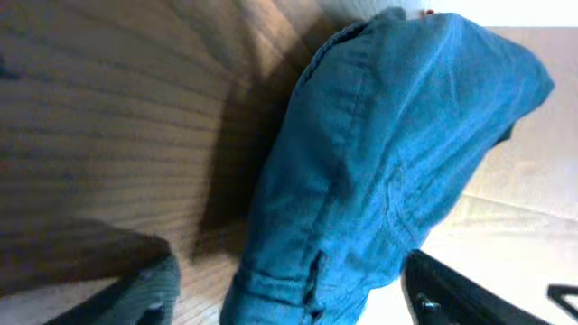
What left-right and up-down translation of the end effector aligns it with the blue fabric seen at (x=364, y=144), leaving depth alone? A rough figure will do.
Right 31 millimetres, then up 26 millimetres

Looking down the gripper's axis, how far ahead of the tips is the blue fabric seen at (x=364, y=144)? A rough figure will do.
40 millimetres

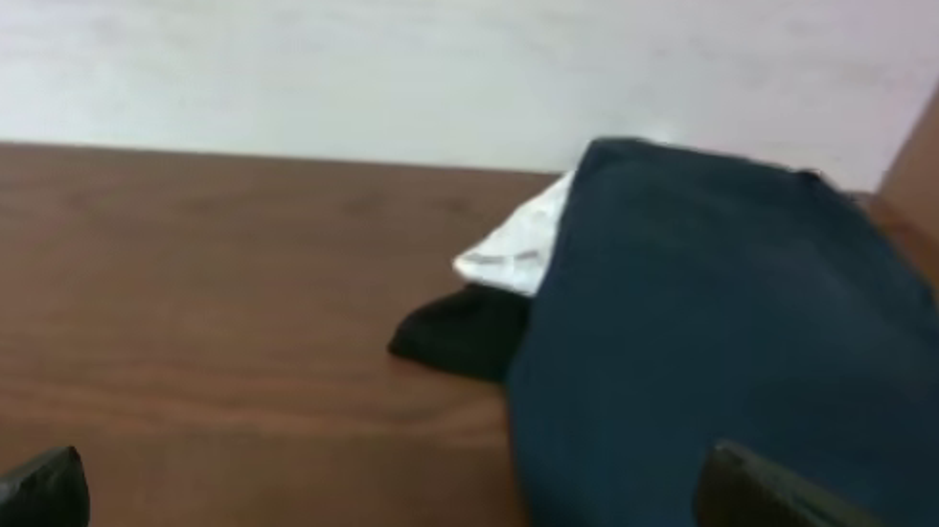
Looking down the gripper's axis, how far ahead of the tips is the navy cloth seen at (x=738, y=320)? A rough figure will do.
270 millimetres

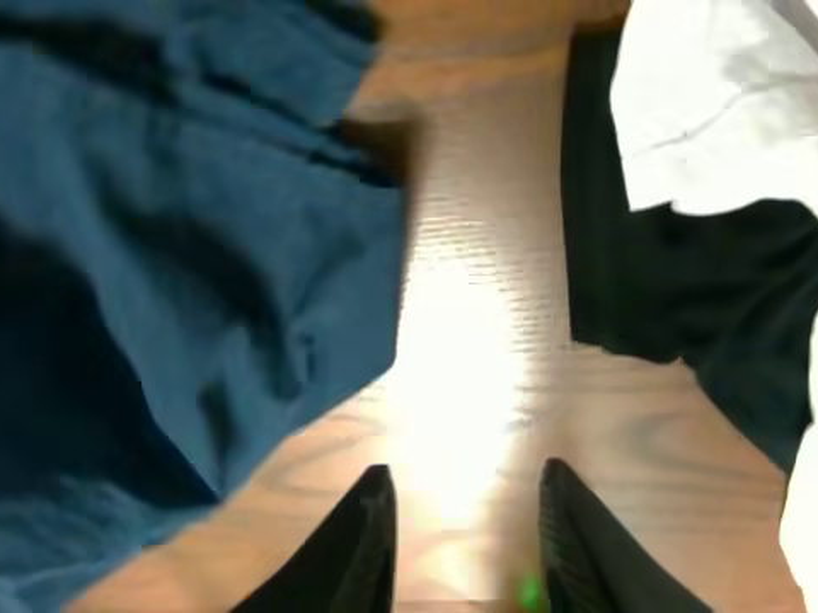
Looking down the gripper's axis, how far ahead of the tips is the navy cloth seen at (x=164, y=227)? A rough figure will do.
200 millimetres

